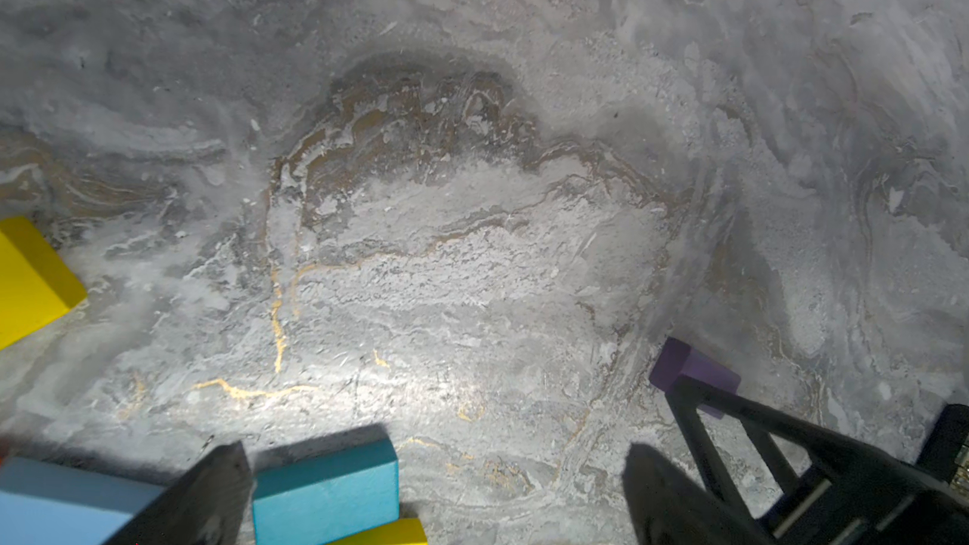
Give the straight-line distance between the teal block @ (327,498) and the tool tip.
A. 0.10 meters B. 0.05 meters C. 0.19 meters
A
